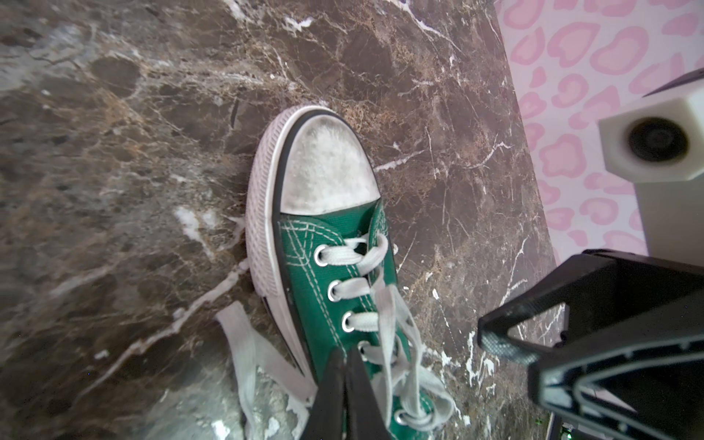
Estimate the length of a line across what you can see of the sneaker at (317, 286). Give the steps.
Real span ~ 8.1 cm
Endpoints: (265, 305), (393, 260)
Apparent span = sqrt((393 - 265)**2 + (305 - 260)**2) = 136 px
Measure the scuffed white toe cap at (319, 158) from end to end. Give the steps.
Real span ~ 4.4 cm
Endpoints: (310, 118), (332, 211)
Apparent span = sqrt((332 - 310)**2 + (211 - 118)**2) = 96 px
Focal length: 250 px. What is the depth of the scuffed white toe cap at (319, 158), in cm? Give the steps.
Depth = focal length * real span / apparent span = 250 * 4.4 / 96 = 11.5 cm
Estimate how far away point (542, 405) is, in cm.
9.3
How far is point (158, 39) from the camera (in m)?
0.121
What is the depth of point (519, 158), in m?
0.481
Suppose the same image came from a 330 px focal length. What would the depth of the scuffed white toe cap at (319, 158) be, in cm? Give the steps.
Depth = focal length * real span / apparent span = 330 * 4.4 / 96 = 15.1 cm
